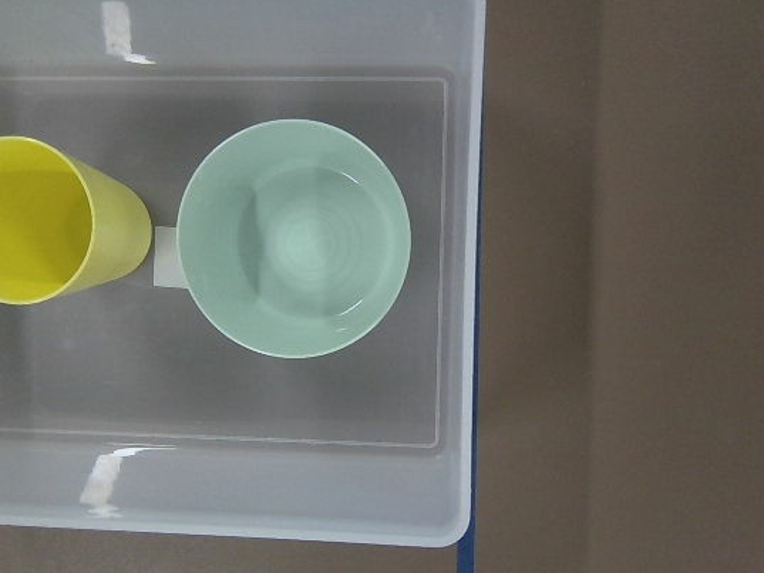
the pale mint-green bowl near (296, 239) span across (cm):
12.2
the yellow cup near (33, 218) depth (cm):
35.9
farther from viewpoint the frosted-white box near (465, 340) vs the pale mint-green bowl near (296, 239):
pale mint-green bowl
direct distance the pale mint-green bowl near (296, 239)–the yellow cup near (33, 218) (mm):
142
